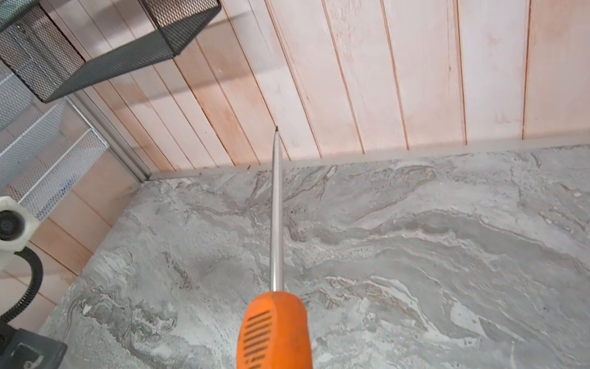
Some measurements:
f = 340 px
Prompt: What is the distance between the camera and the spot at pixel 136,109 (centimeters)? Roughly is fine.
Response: It's about 72 cm away.

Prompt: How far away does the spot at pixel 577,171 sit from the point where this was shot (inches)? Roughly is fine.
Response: It's 15 in away.

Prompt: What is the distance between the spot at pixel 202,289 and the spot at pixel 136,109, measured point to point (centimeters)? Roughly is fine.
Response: Estimated: 42 cm.

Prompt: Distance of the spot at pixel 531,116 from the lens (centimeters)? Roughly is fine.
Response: It's roughly 45 cm from the lens.

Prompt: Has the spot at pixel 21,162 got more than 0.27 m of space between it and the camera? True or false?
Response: true

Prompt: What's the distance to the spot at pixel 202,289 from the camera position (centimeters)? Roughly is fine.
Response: 49 cm from the camera.

